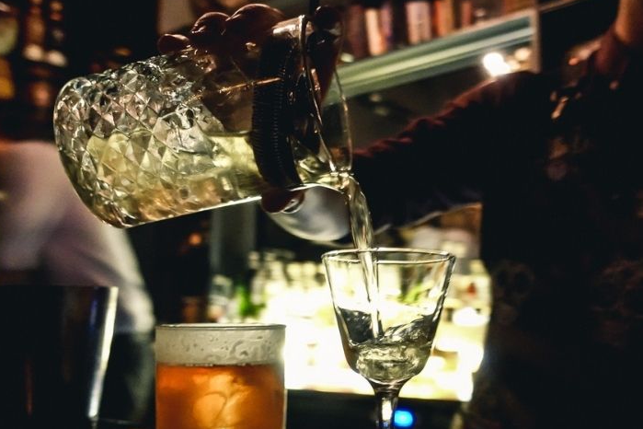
1. How long would the glass pitcher near (203, 130) be if I held it up to a ruler?
~15.0 centimeters.
2. How wide does the hand have to open to take the glass pitcher near (203, 130)?
~8.2 centimeters.
3. Quick one: depth of the glass pitcher near (203, 130)?
~44.3 centimeters.
